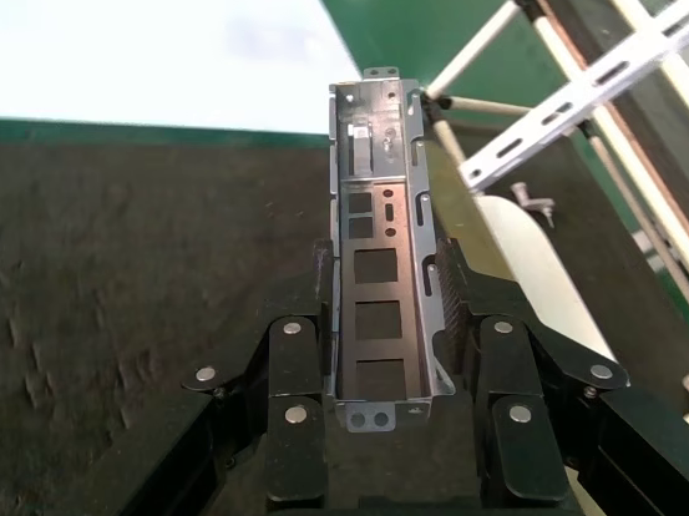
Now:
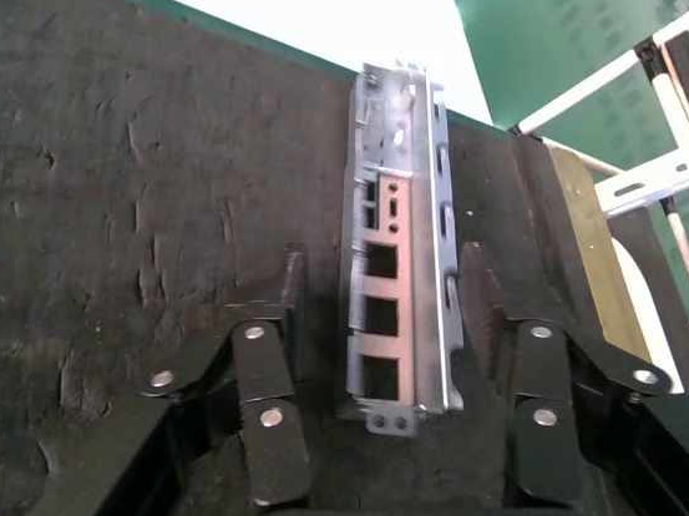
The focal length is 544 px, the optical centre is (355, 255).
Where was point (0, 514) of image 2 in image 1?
out of view
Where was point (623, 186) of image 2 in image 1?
[505, 145]
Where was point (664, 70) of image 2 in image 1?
[542, 13]
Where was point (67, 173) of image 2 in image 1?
out of view
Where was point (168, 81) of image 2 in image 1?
[20, 201]
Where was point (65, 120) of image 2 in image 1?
out of view
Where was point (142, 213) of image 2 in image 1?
[20, 327]
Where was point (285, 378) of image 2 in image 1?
on the gripper
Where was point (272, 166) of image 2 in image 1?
[134, 247]
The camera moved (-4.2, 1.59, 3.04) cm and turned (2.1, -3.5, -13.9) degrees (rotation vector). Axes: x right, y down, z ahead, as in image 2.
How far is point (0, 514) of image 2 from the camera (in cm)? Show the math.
Same point in image 1: out of view, so can't triangulate
Estimated depth ~ 10.7 cm
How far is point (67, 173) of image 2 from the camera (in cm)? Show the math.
Same point in image 1: out of view, so can't triangulate
Estimated depth ~ 14.0 cm
